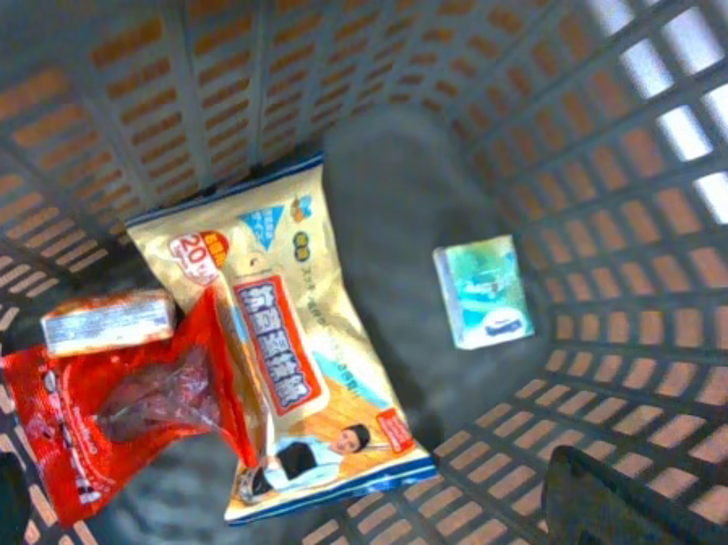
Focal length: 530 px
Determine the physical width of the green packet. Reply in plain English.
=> 56 millimetres, roughly.
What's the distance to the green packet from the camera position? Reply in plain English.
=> Its depth is about 372 millimetres.
